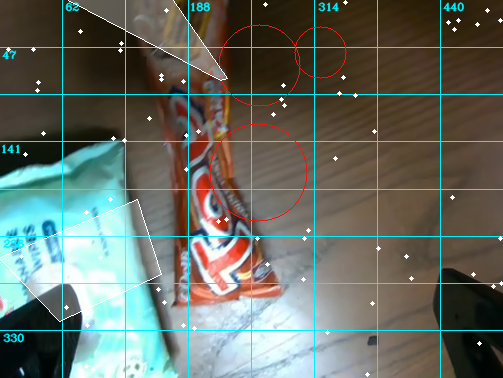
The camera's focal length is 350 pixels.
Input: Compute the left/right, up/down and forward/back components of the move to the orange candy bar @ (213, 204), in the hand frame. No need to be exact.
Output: 1 in to the left, 0 in up, 2 in forward
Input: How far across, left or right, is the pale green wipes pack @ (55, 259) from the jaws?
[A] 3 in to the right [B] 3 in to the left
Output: [B] 3 in to the left
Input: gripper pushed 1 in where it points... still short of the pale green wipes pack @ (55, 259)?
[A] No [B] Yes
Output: [B] Yes
